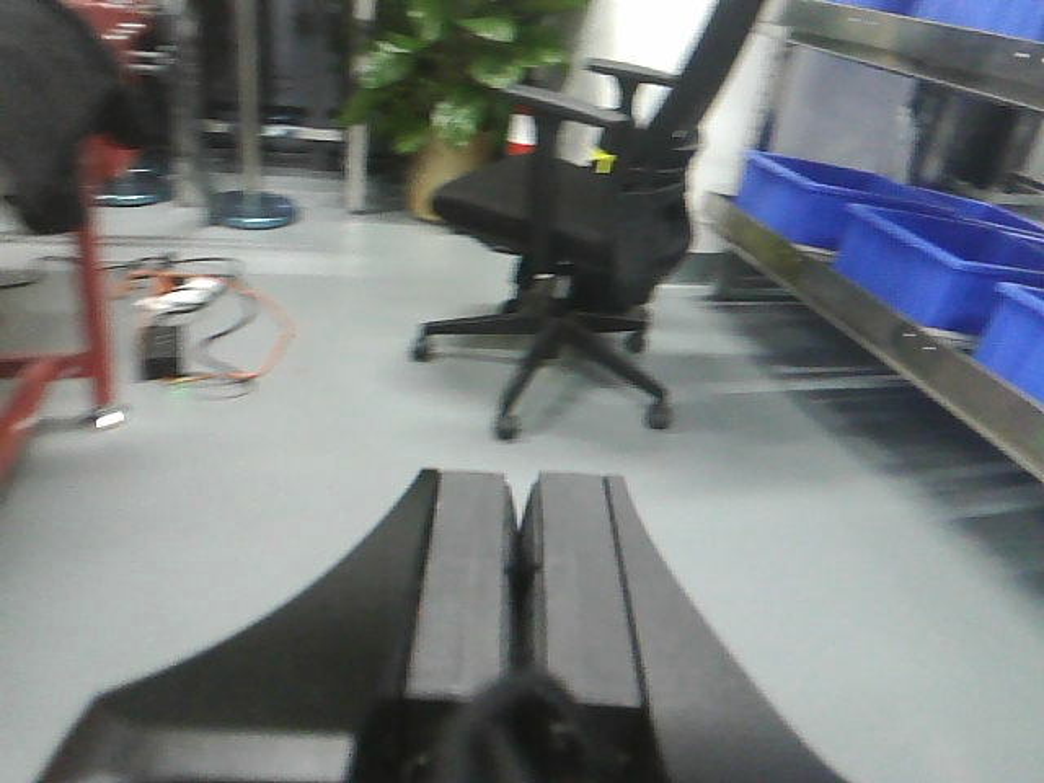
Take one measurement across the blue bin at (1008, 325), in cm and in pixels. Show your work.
True size ≈ 18.2 cm
Edges: (1008, 284), (1008, 380)
Apparent size = 380 - 284 = 96 px
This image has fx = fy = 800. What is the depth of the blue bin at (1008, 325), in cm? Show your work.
Depth = focal length × true size / apparent size = 800 × 18.2 / 96 = 151.7 cm
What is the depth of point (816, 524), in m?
1.616
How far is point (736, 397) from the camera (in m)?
2.061
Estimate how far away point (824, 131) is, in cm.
250.4
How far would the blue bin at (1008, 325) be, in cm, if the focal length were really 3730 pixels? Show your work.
Depth = focal length × true size / apparent size = 3730 × 18.2 / 96 = 707.1 cm
